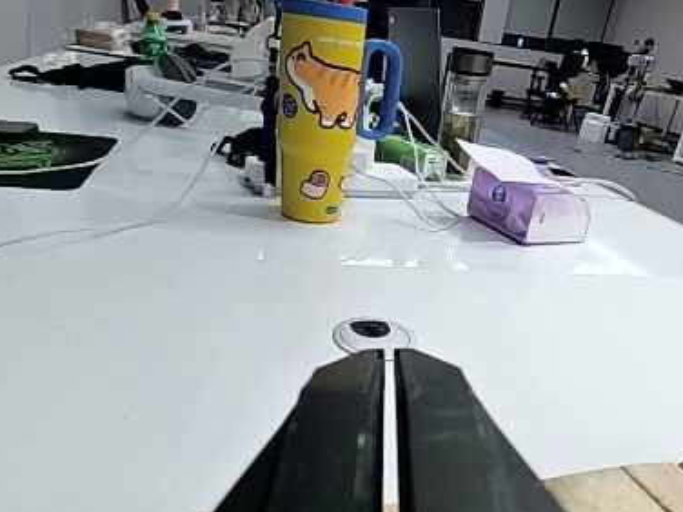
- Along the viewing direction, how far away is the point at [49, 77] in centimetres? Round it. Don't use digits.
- One hundred twenty-five centimetres.
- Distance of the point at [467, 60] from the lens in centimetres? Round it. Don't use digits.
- Eighty-three centimetres.
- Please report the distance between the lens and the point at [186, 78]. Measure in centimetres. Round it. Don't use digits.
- Ninety-nine centimetres.
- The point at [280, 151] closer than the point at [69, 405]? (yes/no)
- No.
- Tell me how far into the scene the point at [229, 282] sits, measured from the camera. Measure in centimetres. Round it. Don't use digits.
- Forty-three centimetres.
